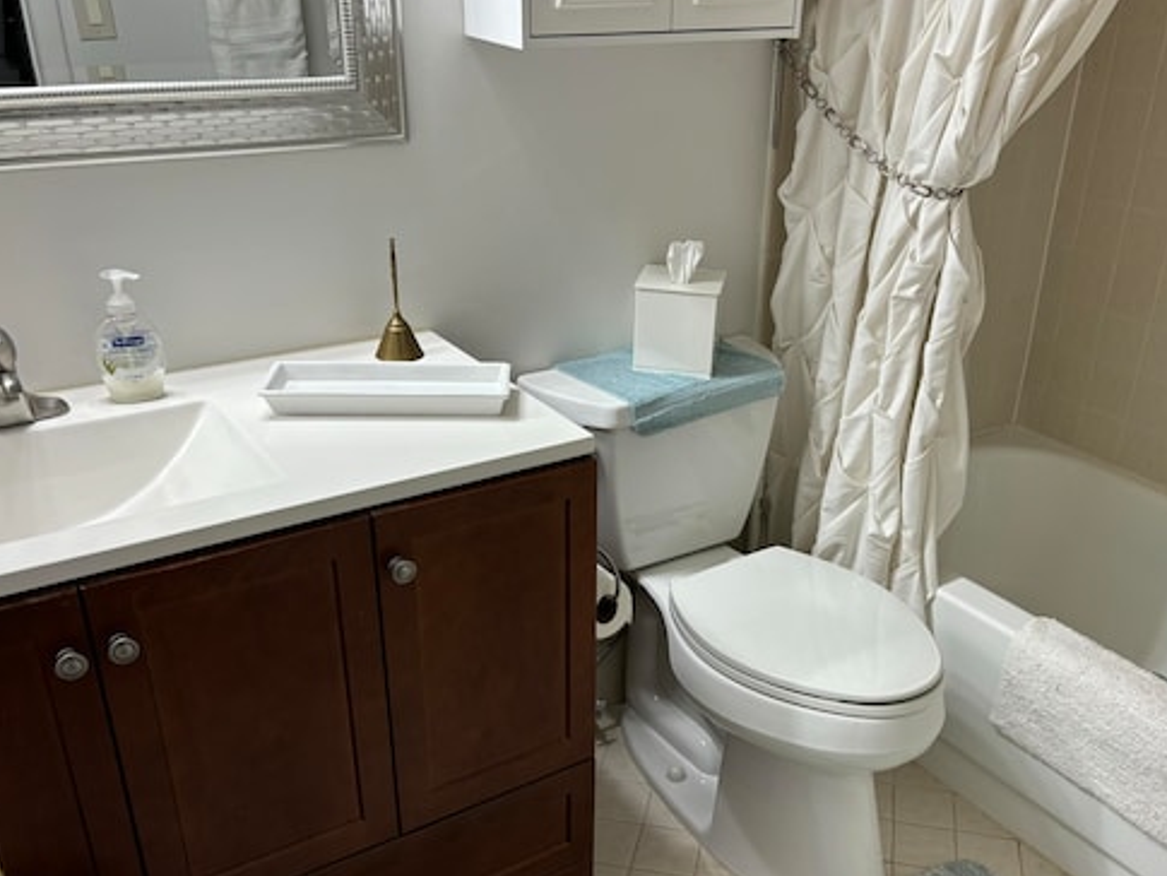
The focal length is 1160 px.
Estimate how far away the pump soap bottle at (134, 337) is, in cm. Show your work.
Edges: (118, 268), (137, 402)
Physical size ≈ 17.5 cm
Size in the image = √((137 - 118)² + (402 - 268)²) = 135 px
Distance = focal length · physical size / size in the image = 1160 · 17.5 / 135 = 150.4 cm
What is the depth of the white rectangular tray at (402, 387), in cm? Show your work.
Edges: (262, 387), (514, 387)
Physical size ≈ 33.7 cm
Size in the image = 514 - 262 = 252 px
Distance = focal length · physical size / size in the image = 1160 · 33.7 / 252 = 155.1 cm
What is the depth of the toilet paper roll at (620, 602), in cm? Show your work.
Edges: (602, 566), (601, 641)
Physical size ≈ 12.7 cm
Size in the image = √((602 - 601)² + (641 - 566)²) = 75 px
Distance = focal length · physical size / size in the image = 1160 · 12.7 / 75 = 196.4 cm
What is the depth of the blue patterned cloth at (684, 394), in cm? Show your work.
Edges: (585, 383), (778, 363)
Physical size ≈ 32.0 cm
Size in the image = √((778 - 585)² + (383 - 363)²) = 194 px
Distance = focal length · physical size / size in the image = 1160 · 32.0 / 194 = 191.3 cm
